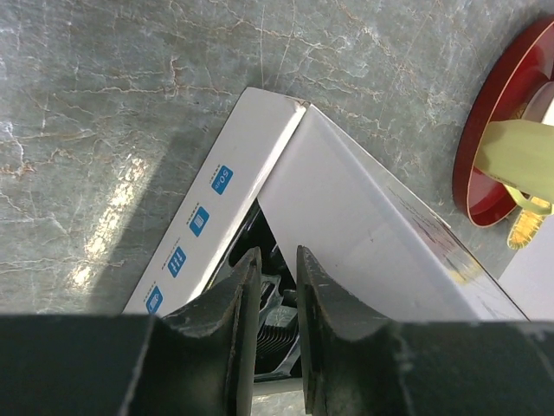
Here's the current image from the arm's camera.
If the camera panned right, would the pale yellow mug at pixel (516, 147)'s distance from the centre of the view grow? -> No
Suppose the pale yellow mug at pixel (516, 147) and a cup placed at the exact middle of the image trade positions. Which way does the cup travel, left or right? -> Right
